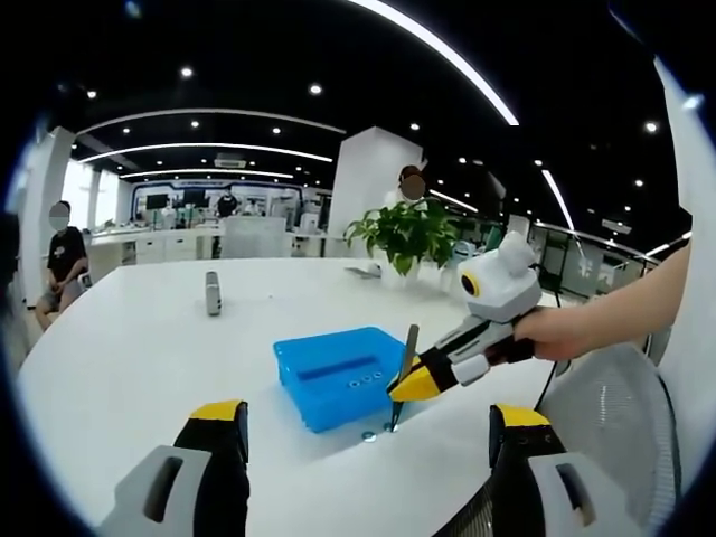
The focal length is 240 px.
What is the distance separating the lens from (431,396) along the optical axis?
20.2cm

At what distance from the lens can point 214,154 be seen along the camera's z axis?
360.2 cm

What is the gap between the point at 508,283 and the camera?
0.190m

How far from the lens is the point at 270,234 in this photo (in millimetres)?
1579

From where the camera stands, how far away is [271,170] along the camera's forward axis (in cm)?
439.6

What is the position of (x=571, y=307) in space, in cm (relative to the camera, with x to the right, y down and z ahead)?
(19.7, 1.5, 17.1)

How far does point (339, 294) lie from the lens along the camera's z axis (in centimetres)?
67.5

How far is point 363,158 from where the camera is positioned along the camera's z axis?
2875mm

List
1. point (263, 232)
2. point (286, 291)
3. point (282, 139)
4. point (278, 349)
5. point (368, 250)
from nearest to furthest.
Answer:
point (278, 349)
point (286, 291)
point (368, 250)
point (263, 232)
point (282, 139)

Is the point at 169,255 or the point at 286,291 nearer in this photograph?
the point at 286,291

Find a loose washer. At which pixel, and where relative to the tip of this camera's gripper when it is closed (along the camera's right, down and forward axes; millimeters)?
[369,434], offset (-5, 95, 106)

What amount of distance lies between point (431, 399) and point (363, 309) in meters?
0.336

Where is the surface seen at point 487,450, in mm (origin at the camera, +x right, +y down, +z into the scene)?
(131, 180, 199)

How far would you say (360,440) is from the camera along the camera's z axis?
21.3 cm

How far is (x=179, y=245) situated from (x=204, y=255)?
23.24 inches

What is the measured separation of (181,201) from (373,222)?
5.175 metres

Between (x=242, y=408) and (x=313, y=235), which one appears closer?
(x=242, y=408)

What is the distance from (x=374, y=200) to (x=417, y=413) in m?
2.990
